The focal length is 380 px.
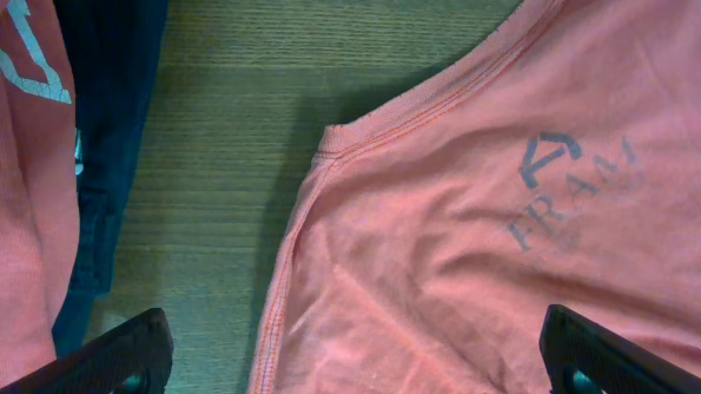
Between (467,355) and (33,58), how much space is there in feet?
0.830

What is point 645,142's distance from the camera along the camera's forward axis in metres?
0.234

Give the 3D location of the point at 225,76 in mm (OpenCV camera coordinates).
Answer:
(-70, -68, 214)

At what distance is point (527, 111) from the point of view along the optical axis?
0.228m

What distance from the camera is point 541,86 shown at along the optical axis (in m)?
0.228

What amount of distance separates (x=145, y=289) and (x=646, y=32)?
13.29 inches

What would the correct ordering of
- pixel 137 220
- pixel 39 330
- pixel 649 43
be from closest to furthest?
pixel 39 330, pixel 137 220, pixel 649 43

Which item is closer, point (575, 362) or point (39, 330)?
point (575, 362)

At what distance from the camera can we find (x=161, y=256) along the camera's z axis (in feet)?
0.703

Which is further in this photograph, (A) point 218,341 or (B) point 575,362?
(A) point 218,341

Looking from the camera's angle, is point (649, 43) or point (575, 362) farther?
point (649, 43)

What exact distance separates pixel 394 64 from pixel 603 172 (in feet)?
0.481

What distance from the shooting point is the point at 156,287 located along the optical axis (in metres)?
0.215

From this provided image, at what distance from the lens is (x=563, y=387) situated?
8.5 cm

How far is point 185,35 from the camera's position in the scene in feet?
0.694

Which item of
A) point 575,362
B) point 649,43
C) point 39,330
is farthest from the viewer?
point 649,43

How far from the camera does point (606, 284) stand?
0.773 ft

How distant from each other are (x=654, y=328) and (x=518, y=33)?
0.673 ft

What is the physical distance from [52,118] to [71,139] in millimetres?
12

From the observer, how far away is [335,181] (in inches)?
8.67

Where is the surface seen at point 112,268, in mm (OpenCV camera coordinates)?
(-123, 37, 200)

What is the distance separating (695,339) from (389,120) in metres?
0.243

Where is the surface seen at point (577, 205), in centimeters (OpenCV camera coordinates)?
(14.1, 0.5, 23.2)
